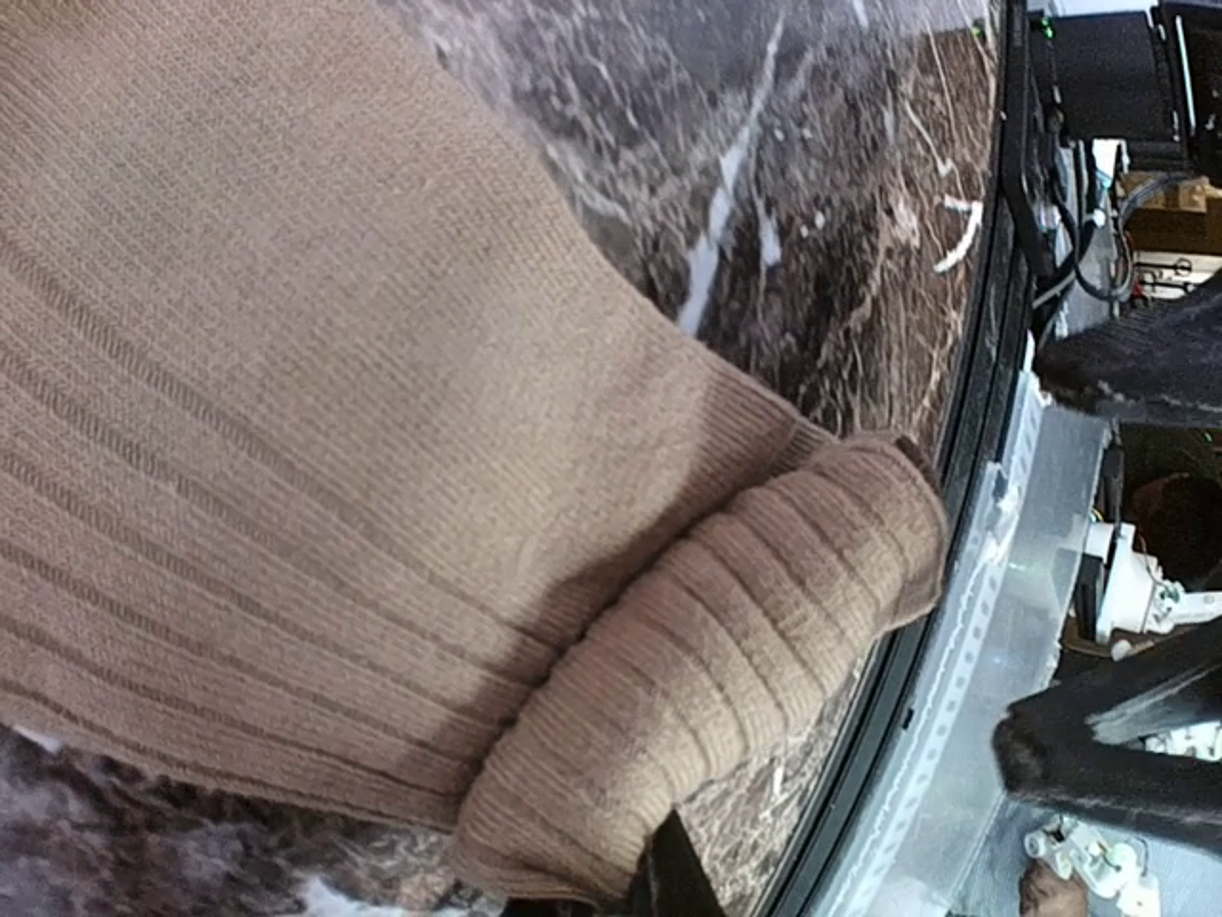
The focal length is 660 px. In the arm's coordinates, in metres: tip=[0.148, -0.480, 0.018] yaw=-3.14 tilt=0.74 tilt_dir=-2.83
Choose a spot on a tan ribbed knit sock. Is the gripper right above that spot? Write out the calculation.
Tan ribbed knit sock: pixel (350, 434)
Going straight down, the gripper lands at: (594, 797)
Offset right in the image ≈ -0.032 m
Offset up in the image ≈ 0.062 m
Image right, in the arm's axes = (cos(yaw), sin(yaw)) = (cos(-3.14), sin(-3.14)) = (-1.000, -0.002)
Image up, in the arm's axes = (-sin(yaw), cos(yaw)) = (0.002, -1.000)
Move = offset right * image right + offset up * image up = -0.032 * (-1.000, -0.002) + 0.062 * (0.002, -1.000) = (0.032, -0.062) m
Goal = tip + move = (0.148, -0.480) + (0.032, -0.062) = (0.180, -0.542) m
Distance to move = sqrt(0.032^2 + (-0.062)^2) = 0.070 m
Lined up (within 0.02 m)? 0.070 >= 0.02, so no
